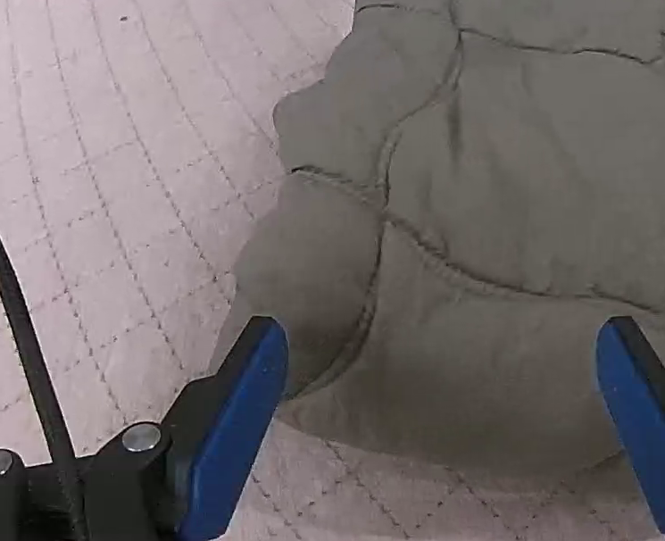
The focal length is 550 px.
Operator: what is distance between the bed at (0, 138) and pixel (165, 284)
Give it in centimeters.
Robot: 15.3 cm or so.
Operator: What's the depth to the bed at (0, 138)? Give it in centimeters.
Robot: Approximately 28.6 cm.
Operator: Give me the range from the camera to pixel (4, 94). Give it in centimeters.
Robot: Looks like 30.4 cm.
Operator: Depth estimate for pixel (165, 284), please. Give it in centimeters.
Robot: 25.2 cm.
